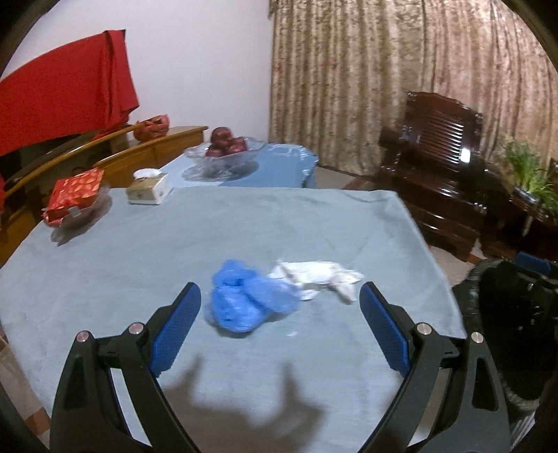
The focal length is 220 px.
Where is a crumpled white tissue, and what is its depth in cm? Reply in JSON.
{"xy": [317, 277], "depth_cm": 26.7}
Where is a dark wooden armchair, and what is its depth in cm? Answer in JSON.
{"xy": [439, 174], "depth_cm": 130.1}
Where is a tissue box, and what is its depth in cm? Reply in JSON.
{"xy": [148, 188], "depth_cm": 46.4}
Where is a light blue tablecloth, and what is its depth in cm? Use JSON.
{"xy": [244, 226], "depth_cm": 40.6}
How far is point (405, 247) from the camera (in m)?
0.33
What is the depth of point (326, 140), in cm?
209.9
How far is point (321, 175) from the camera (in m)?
2.03
